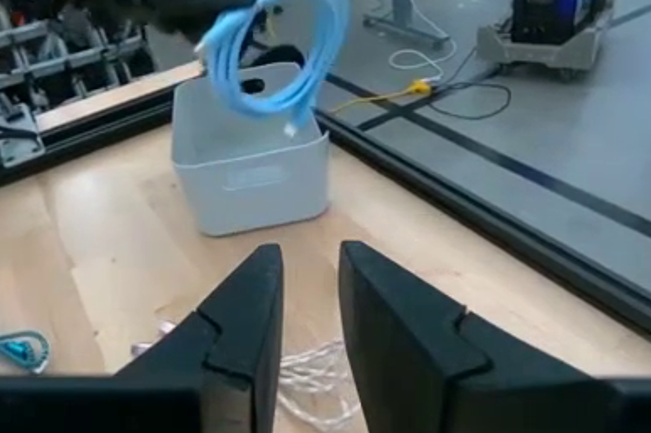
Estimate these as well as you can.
The range from the camera to the grey bin at (250, 169) is forty-five centimetres.
The grey bin at (250, 169) is positioned to the gripper's left.
